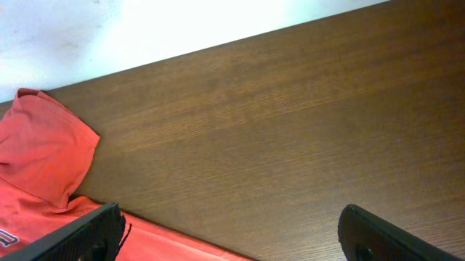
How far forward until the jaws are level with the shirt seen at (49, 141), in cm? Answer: 29.0 centimeters
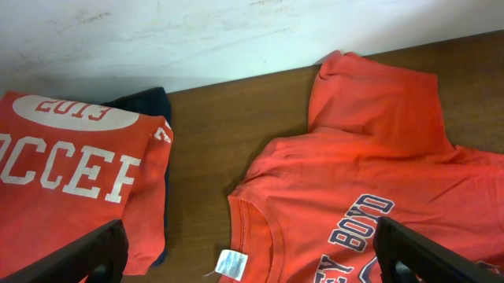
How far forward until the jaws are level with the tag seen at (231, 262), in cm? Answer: 16.4 centimeters
